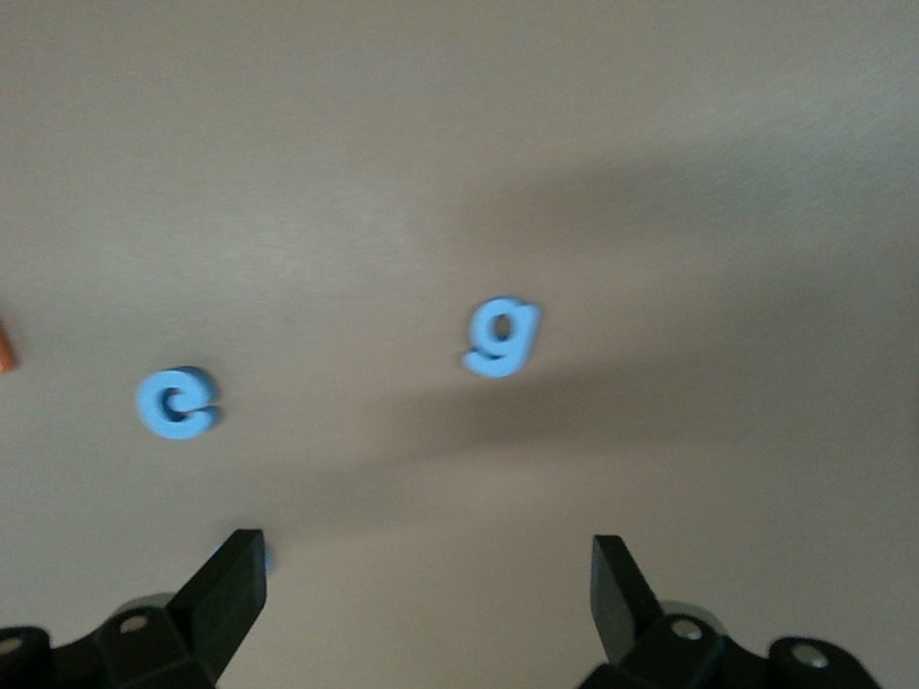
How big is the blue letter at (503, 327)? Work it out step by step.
Real span ≈ 3.4 cm
Opposite edges: (491, 376), (511, 297)
Span in the image = √((511 − 491)² + (376 − 297)²) = 81 px
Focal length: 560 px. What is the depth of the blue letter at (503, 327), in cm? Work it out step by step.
Distance = focal length × real span / span in the image = 560 × 3.4 / 81 = 23.5 cm
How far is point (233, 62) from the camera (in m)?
0.219
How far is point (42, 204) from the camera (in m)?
0.234
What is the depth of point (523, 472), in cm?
24.8
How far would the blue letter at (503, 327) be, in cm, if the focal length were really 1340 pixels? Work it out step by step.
Distance = focal length × real span / span in the image = 1340 × 3.4 / 81 = 56.2 cm
